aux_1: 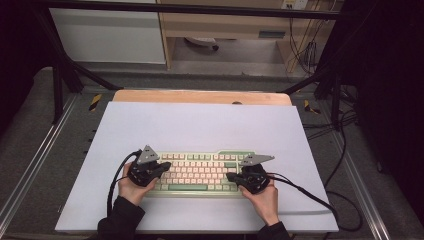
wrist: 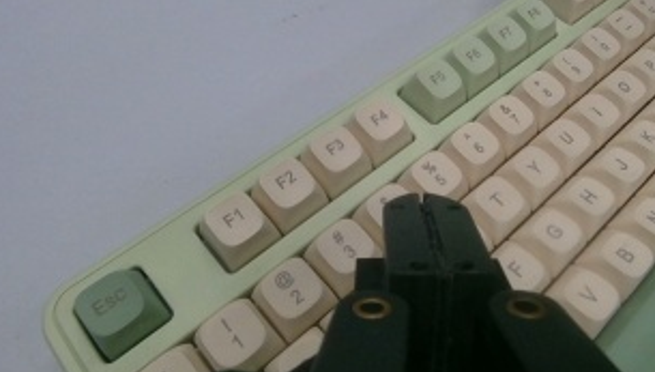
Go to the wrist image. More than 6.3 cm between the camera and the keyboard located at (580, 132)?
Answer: yes
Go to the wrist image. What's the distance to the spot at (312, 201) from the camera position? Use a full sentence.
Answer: The photo places the spot at (312, 201) at a depth of 14.4 cm.
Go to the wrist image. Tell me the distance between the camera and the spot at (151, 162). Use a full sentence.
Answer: The spot at (151, 162) appears at a camera distance of 20.0 cm.
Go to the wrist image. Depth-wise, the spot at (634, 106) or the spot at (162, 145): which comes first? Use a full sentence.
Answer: Between the spot at (634, 106) and the spot at (162, 145), the one closer to the camera is the spot at (634, 106).
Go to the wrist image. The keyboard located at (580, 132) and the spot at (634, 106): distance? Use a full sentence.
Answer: distance from the keyboard located at (580, 132) to the spot at (634, 106) is roughly 3.0 cm
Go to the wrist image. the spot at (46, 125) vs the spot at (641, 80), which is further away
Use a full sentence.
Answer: Comparing the spot at (641, 80) and the spot at (46, 125), the more distant object is the spot at (46, 125).
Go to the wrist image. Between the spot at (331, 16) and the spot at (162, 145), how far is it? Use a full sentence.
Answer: Taking depth into account, the spot at (162, 145) and the spot at (331, 16) are 11.1 cm apart.
